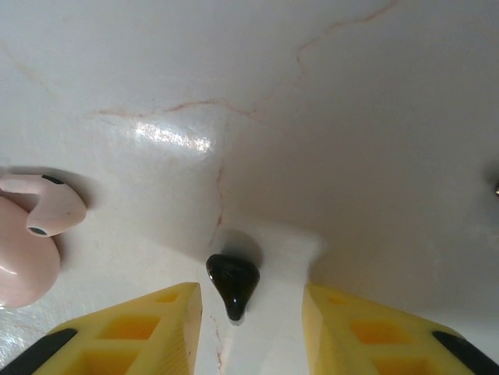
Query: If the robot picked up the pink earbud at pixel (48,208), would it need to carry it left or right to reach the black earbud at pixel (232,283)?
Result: right
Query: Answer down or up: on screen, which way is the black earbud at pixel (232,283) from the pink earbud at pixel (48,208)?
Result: down
